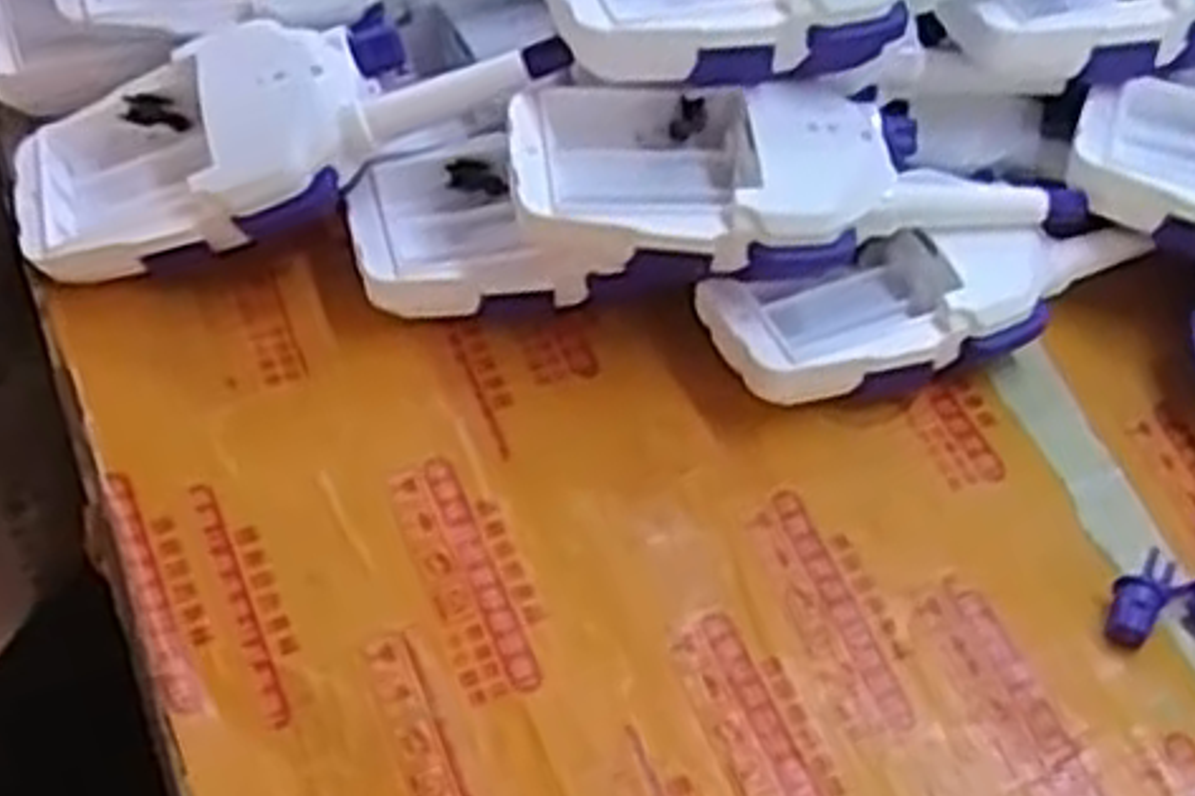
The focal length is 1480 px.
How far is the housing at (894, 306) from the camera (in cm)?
45.2
